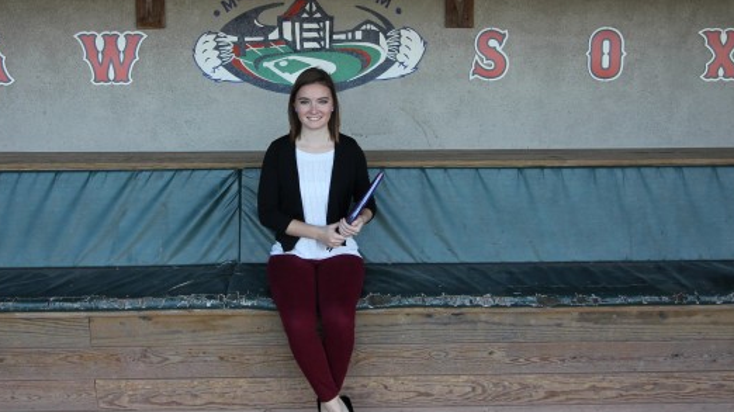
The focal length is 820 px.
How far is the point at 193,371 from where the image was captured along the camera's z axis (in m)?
2.69

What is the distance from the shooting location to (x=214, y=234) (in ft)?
10.5

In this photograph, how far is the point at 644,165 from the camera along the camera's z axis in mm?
3344

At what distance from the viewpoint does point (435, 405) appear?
276cm

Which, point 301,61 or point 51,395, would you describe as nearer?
point 51,395

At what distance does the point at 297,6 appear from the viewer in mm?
4055

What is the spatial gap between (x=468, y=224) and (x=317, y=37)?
54.6 inches

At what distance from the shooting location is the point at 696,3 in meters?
4.26

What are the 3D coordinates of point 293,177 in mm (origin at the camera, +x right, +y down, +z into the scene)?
(-246, -94, 2718)

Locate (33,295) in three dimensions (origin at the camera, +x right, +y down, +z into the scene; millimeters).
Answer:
(-1118, 302, 2701)

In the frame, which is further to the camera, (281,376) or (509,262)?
(509,262)

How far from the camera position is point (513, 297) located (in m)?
2.76

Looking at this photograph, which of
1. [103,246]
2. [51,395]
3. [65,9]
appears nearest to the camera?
[51,395]

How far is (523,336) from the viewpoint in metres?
2.75

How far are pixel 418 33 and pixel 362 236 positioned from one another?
1390 mm

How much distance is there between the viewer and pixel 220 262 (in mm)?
3157

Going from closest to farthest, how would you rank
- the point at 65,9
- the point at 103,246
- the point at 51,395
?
1. the point at 51,395
2. the point at 103,246
3. the point at 65,9

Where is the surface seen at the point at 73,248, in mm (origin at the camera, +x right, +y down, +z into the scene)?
(-1143, 165, 3147)

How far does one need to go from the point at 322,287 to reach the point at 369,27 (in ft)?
6.28

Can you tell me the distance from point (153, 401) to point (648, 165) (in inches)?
82.8

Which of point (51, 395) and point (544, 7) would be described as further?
point (544, 7)

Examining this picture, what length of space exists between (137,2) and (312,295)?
2.13 metres

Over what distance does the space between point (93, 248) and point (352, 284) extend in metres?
1.17
